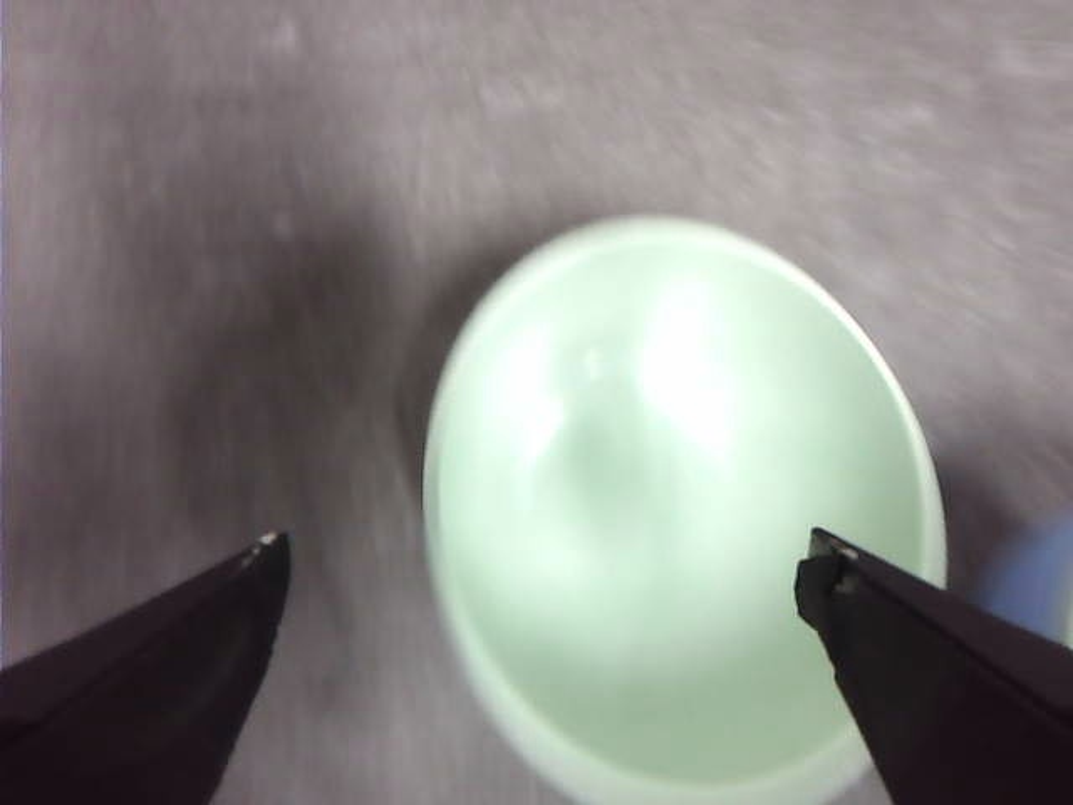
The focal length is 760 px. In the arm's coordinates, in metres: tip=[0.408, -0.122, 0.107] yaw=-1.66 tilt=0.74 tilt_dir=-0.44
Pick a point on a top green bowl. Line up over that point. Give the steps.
Top green bowl: at (661, 403)
Where the gripper would land: (482, 585)
Gap right in the image ≈ 0.065 m
Gap up in the image ≈ 0.062 m
Image right, in the arm's axes = (cos(yaw), sin(yaw)) = (cos(-1.66), sin(-1.66)) = (-0.089, -0.996)
Image up, in the arm's axes = (-sin(yaw), cos(yaw)) = (0.996, -0.089)
Move = gap right × image right + gap up × image up = 0.065 × (-0.089, -0.996) + 0.062 × (0.996, -0.089) = (0.056, -0.070) m
New position = tip + move = (0.408, -0.122) + (0.056, -0.070) = (0.464, -0.192) m
Distance to move = √(0.056² + (-0.070)²) = 0.090 m
Lined up before moving (within 0.02 m)? 0.090 ≥ 0.02, so no
